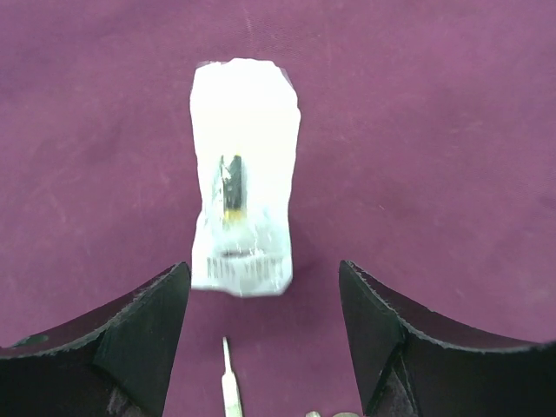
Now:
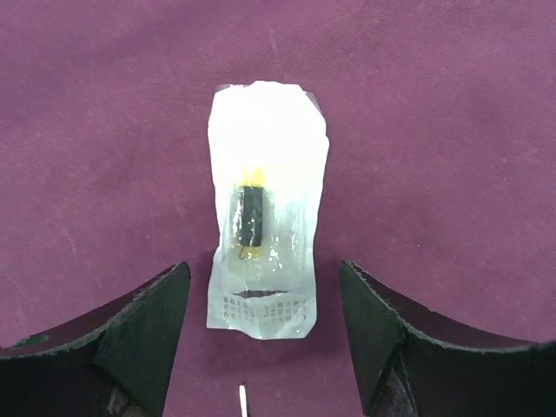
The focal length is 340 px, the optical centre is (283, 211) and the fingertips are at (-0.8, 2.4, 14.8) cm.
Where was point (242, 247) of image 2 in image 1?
[223, 211]
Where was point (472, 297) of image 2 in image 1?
[428, 252]
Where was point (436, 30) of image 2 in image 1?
[394, 15]
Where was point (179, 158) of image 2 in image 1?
[163, 130]
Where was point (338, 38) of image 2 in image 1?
[307, 20]
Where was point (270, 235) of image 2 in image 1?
[249, 200]
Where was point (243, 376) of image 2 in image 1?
[226, 331]
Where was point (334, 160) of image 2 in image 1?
[305, 130]
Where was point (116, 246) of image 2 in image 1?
[104, 214]
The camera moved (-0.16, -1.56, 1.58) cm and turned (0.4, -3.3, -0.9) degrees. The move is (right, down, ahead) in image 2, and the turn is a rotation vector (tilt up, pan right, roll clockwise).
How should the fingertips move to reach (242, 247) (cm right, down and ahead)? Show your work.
In image 1: (223, 211)
Lens distortion: small
Without the rotation = (223, 211) rotated by (-0.4, 3.3, 0.9) degrees = (243, 213)
Shift in y = 213 - 247 = -34 px
Pixels from centre = 213 - 211 = 2 px
Depth = (focal length × move down - pixels from centre × move ahead) / shift = (340 × (-1.56) - 2 × 1.58) / (-34) = (-530.4 - 3.16) / (-34) = -533.56 / (-34) = 15.7 cm
Right of the camera = (x - centre x) × depth / focal length = (242 - 283) × 15.7 / 340 = -1.9 cm
Down from the camera = (y - centre y) × depth / focal length = (247 - 211) × 15.7 / 340 = 1.7 cm
Offset = (right, down, depth) - fingertips = (-1.9, 1.7, 15.7) - (-0.8, 2.4, 14.8) = (-1.1, -0.7, 0.9) cm
Between the fingers? maybe
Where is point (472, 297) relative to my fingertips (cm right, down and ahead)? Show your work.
In image 1: (428, 252)
Lens distortion: small
Without the rotation = (428, 252) rotated by (-0.4, 3.3, 0.9) degrees = (451, 258)
Shift in y = 258 - 297 = -39 px
Pixels from centre = 258 - 211 = 47 px
Depth = (focal length × move down - pixels from centre × move ahead) / shift = (340 × (-1.56) - 47 × 1.58) / (-39) = (-530.4 - 74.26) / (-39) = -604.66 / (-39) = 15.5 cm
Right of the camera = (x - centre x) × depth / focal length = (472 - 283) × 15.5 / 340 = 8.6 cm
Down from the camera = (y - centre y) × depth / focal length = (297 - 211) × 15.5 / 340 = 3.9 cm
Offset = (right, down, depth) - fingertips = (8.6, 3.9, 15.5) - (-0.8, 2.4, 14.8) = (9.4, 1.5, 0.7) cm
Between the fingers? no
